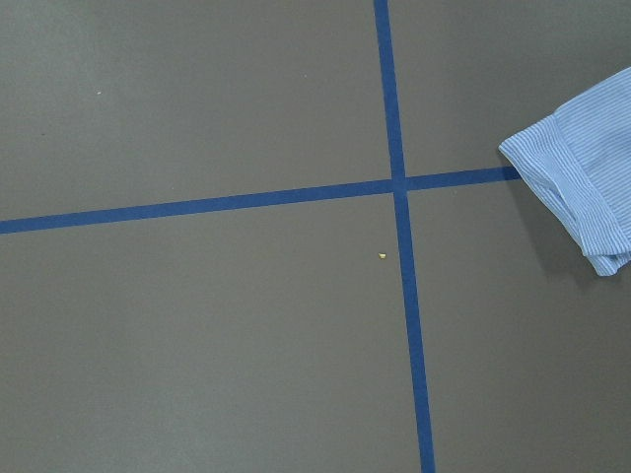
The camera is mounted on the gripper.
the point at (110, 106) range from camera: 34.7 centimeters.
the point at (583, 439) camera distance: 31.9 centimeters.
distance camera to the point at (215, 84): 34.1 centimeters.
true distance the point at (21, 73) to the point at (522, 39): 37.5 centimeters.
